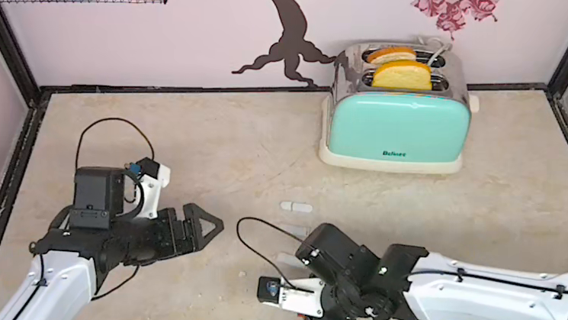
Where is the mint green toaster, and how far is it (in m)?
(390, 110), 0.983 m
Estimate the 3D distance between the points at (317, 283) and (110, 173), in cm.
32.2
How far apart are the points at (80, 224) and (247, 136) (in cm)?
52.4
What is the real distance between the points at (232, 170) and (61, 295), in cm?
57.6
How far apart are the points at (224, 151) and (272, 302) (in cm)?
43.6
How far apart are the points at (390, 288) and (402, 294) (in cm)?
1.5
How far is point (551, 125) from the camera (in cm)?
117.9
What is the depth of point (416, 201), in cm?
105.2
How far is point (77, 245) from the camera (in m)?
0.615
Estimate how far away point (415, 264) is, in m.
0.616
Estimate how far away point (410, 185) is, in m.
1.073
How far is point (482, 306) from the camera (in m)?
0.535
